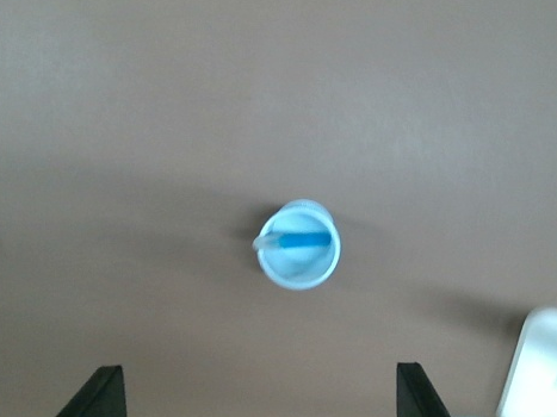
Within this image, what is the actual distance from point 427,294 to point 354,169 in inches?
7.42

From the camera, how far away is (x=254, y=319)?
62.0 centimetres

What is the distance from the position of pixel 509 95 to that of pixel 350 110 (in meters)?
0.20

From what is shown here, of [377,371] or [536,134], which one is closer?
[536,134]

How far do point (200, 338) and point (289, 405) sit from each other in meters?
0.15

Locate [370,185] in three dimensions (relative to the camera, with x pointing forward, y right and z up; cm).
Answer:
(58.7, 11.7, 3.0)

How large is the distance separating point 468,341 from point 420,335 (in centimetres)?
6.2

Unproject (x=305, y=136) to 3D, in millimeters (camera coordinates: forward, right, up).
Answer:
(588, 35, 92)

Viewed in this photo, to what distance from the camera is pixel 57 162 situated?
62.2cm

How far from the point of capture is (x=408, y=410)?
13.4cm

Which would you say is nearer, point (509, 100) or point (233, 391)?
point (509, 100)

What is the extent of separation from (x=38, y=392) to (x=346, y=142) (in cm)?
55.4

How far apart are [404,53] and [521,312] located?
0.36 metres

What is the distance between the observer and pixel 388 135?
1.895 ft

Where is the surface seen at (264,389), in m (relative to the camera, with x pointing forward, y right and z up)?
(0.629, -0.019, -0.246)

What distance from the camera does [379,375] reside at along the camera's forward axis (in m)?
0.61

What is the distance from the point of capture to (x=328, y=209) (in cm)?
59.5

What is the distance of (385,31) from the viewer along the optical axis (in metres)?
0.56

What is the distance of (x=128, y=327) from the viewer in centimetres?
63.8

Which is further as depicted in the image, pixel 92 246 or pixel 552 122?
pixel 92 246

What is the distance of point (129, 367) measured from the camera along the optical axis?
644 millimetres
